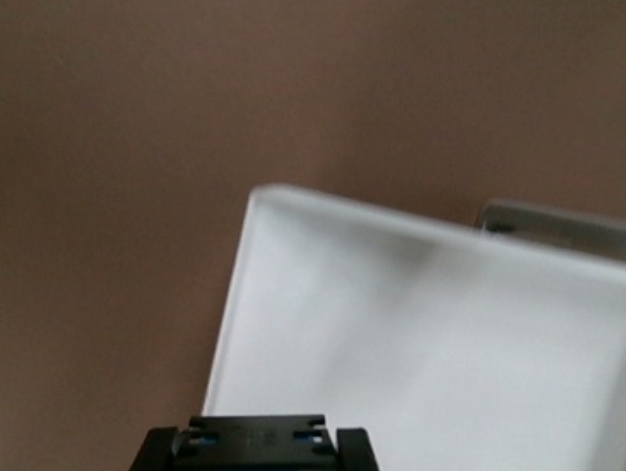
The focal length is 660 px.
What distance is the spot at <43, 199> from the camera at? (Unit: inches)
15.1 inches.
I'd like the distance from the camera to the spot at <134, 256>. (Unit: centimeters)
39.7 centimeters.
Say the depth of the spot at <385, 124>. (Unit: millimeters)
411 millimeters.
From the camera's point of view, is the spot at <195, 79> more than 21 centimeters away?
Yes.
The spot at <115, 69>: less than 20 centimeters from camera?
No.
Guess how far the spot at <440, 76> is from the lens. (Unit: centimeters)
41.3 centimeters.
